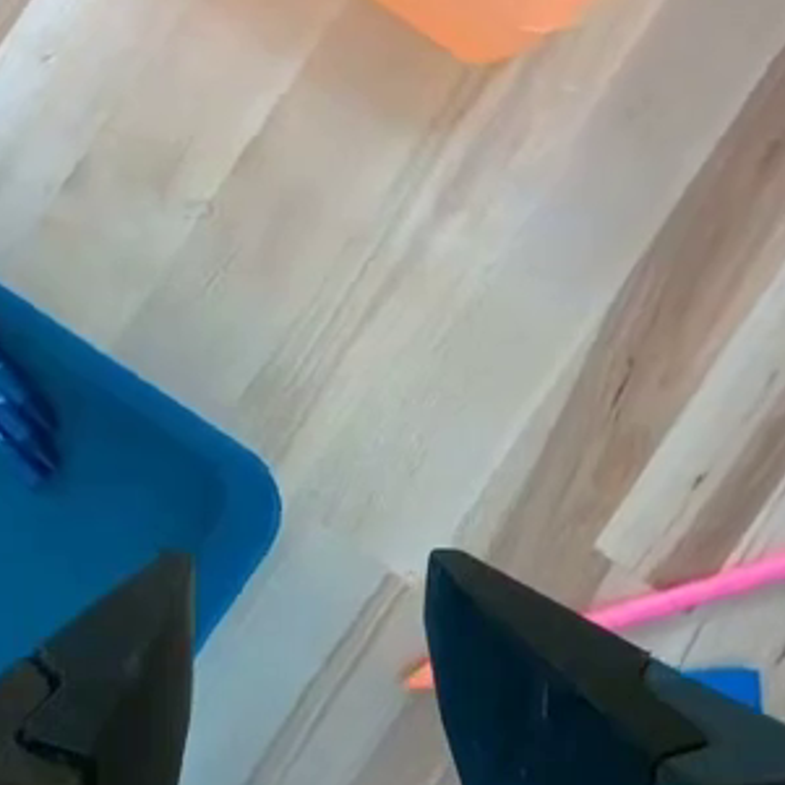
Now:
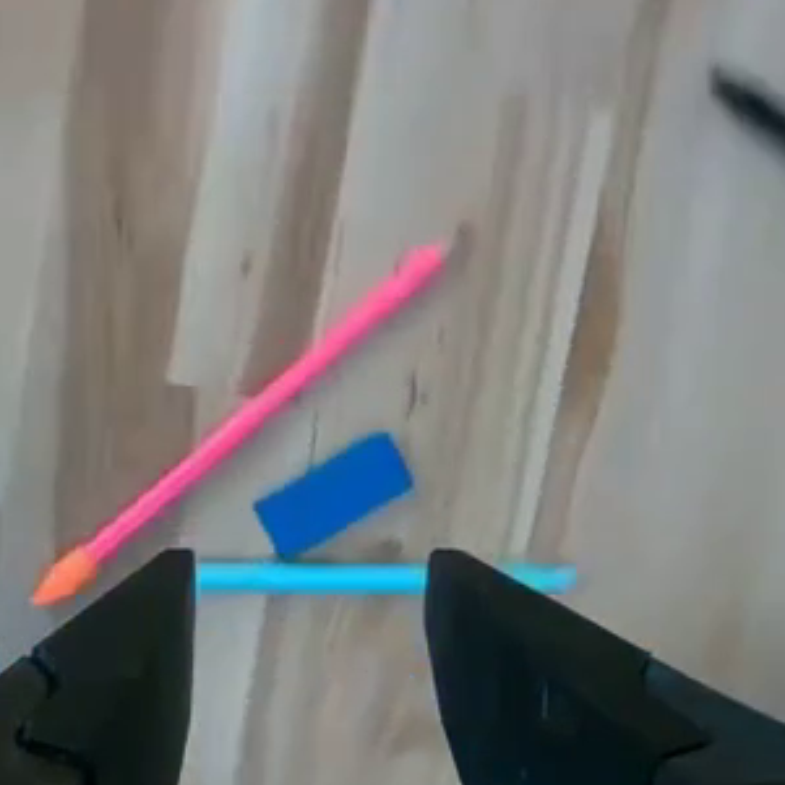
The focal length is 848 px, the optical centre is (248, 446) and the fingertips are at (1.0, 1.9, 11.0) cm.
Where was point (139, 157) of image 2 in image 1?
[657, 351]
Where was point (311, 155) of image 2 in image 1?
out of view
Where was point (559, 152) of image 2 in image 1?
out of view
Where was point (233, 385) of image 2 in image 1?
[644, 573]
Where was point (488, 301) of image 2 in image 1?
out of view
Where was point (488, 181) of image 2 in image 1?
out of view
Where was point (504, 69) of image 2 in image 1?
out of view
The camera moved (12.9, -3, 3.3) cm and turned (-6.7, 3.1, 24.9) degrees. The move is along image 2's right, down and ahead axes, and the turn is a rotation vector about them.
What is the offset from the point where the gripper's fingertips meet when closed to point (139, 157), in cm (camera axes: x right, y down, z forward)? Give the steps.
Match in image 1: (657, 351)
Lens distortion: small
Without the rotation = (657, 351) rotated by (6.7, -3.1, -24.9) degrees = (516, 98)
Disparity in x = 516 - 139 = 377 px
Pixels from centre = 516 - 248 = 268 px
Depth = (focal length * move right - pixels from centre * move ahead) / disparity = (848 * 12.9 - 268 * 3.3) / 377 = (10939.2 - 884.4) / 377 = 10054.8 / 377 = 26.7 cm
Right of the camera = (x - centre x) * depth / focal length = (139 - 248) * 26.7 / 848 = -3.4 cm
Down from the camera = (y - centre y) * depth / focal length = (157 - 446) * 26.7 / 848 = -9.1 cm
From the fingertips = (right, down, depth) - fingertips = (-3.4, -9.1, 26.7) - (1.0, 1.9, 11.0) = (-4.4, -11.0, 15.7) cm
If I closed now, would that point be between the fingertips? no
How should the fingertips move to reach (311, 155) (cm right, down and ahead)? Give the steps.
Match in image 1: out of view, so can't triangulate
Depth ~ 27.2 cm
Right of the camera = (x - centre x) * depth / focal length = (311 - 248) * 27.2 / 848 = 2.0 cm
Down from the camera = (y - centre y) * depth / focal length = (155 - 446) * 27.2 / 848 = -9.3 cm
From the fingertips = (right, down, depth) - fingertips = (2.0, -9.3, 27.2) - (1.0, 1.9, 11.0) = (1.0, -11.2, 16.2) cm
If I closed now, would that point be between the fingertips? no
